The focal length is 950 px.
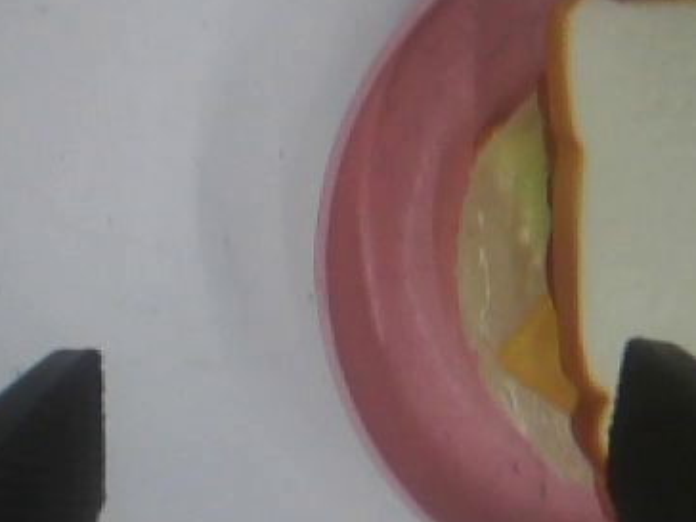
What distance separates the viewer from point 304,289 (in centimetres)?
28.9

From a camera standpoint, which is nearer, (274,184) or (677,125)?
(677,125)

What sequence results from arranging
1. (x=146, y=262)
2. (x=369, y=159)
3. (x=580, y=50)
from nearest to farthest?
(x=580, y=50), (x=369, y=159), (x=146, y=262)

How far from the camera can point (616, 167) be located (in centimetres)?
22.7

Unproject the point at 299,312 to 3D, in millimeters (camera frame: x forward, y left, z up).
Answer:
(290, 15, -15)

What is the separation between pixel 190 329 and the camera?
29.0cm

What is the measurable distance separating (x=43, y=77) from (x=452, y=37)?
0.391 feet

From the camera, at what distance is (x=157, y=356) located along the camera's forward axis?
29.2 centimetres

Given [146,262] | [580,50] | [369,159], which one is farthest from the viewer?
[146,262]

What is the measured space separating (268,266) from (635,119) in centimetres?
11.6

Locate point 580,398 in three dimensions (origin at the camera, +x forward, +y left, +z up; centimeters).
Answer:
(24.6, -5.8, -3.4)

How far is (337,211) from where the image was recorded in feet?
0.853

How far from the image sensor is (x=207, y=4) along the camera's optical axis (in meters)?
0.273

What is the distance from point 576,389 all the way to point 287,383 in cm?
9.0

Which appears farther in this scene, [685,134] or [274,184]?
[274,184]

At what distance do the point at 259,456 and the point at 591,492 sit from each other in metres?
0.098

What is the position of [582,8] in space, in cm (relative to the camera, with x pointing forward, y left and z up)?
(22.4, -5.6, 6.0)

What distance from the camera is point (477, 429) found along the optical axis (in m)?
0.286

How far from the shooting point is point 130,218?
0.931 ft

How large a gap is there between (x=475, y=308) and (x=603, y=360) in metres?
0.048

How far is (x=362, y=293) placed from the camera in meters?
0.273

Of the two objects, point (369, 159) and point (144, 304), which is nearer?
point (369, 159)

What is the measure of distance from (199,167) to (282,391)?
2.83 inches
